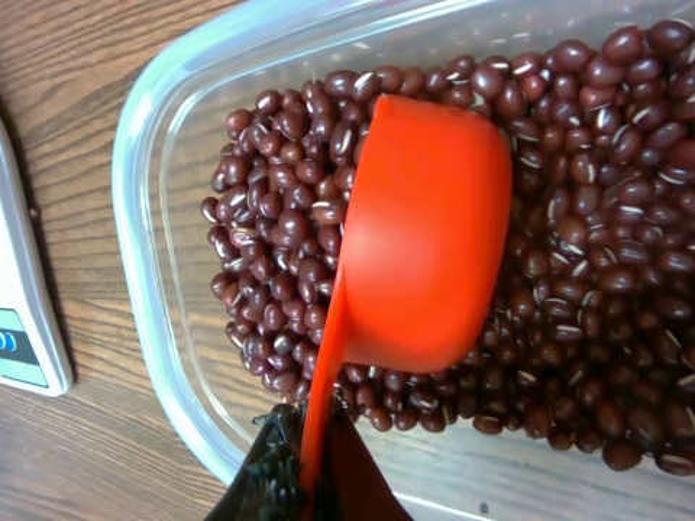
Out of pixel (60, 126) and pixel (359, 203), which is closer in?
It's pixel (359, 203).
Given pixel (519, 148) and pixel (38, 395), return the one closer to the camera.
That would be pixel (519, 148).
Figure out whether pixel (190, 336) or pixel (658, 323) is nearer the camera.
Pixel (658, 323), it seems.
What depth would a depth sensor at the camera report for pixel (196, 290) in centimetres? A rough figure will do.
Looks like 22 cm.
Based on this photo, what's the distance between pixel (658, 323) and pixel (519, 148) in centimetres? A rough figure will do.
5 cm or so.
